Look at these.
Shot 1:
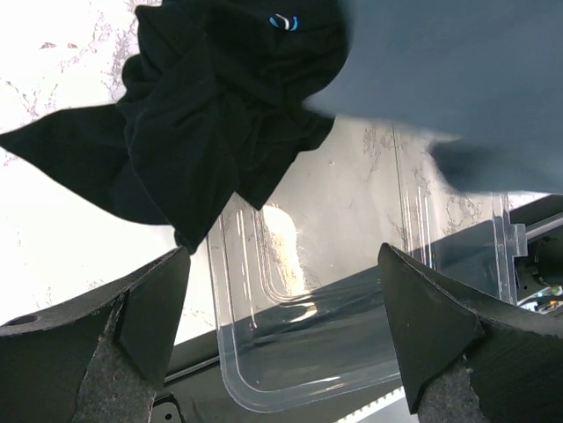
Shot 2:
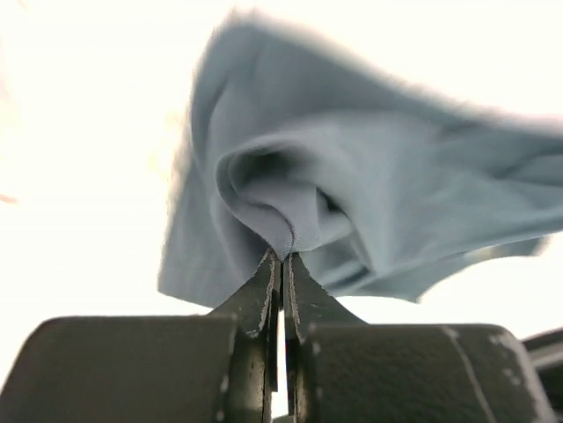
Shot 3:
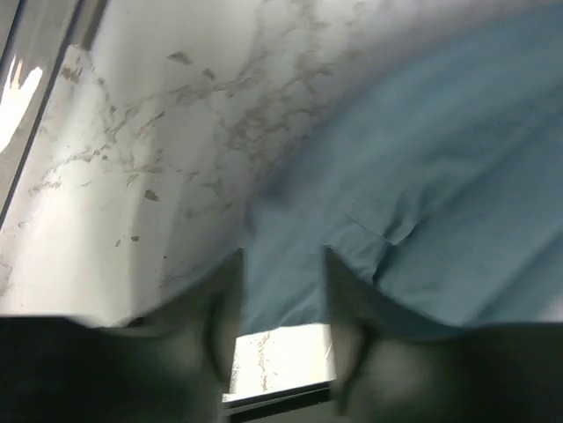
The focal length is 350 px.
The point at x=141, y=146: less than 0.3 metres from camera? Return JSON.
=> {"value": true}
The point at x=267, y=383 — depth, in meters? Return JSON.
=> {"value_m": 0.384}
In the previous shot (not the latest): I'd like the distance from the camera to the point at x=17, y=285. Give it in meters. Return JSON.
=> {"value_m": 0.325}
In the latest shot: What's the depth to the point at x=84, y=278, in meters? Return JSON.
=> {"value_m": 0.236}
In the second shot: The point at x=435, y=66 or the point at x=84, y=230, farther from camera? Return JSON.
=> {"value": "point at x=435, y=66"}
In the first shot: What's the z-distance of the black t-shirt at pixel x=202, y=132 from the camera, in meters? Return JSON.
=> {"value_m": 0.238}
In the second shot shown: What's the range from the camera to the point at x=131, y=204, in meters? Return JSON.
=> {"value_m": 0.346}
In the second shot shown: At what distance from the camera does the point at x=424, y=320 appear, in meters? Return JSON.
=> {"value_m": 0.443}
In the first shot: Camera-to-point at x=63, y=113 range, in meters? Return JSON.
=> {"value_m": 0.305}
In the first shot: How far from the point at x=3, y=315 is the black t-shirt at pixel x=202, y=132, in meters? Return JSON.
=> {"value_m": 0.250}
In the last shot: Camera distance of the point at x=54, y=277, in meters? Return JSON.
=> {"value_m": 0.226}
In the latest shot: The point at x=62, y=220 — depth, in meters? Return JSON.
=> {"value_m": 0.215}
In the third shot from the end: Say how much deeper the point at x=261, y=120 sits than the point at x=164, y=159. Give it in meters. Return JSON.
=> {"value_m": 0.069}
